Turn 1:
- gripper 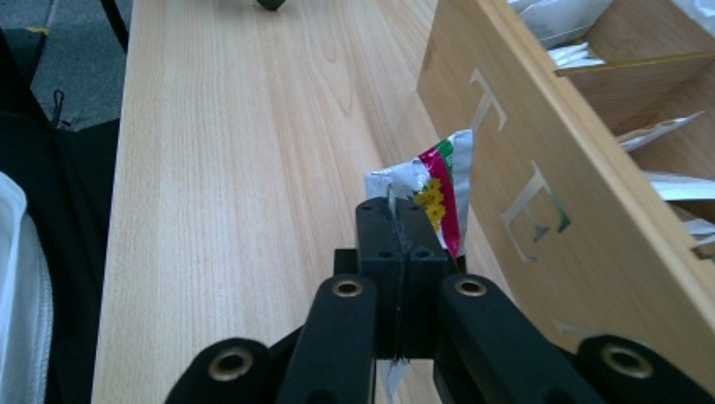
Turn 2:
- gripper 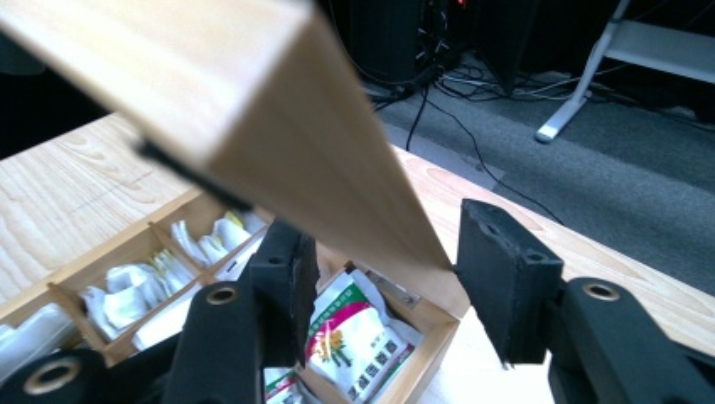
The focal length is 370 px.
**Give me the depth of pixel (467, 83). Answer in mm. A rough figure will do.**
1881 mm.

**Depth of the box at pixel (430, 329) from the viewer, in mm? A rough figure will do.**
220 mm.

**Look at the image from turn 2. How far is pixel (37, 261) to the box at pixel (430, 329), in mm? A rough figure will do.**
364 mm.

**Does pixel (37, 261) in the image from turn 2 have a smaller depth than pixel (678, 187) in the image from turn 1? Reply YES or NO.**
NO.

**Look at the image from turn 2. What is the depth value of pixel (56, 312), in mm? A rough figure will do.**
233 mm.

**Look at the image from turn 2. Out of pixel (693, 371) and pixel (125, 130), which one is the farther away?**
Pixel (125, 130).

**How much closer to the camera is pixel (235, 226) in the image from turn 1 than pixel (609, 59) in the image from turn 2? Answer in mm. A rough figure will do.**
1515 mm.

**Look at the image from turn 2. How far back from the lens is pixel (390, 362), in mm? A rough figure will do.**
227 mm.

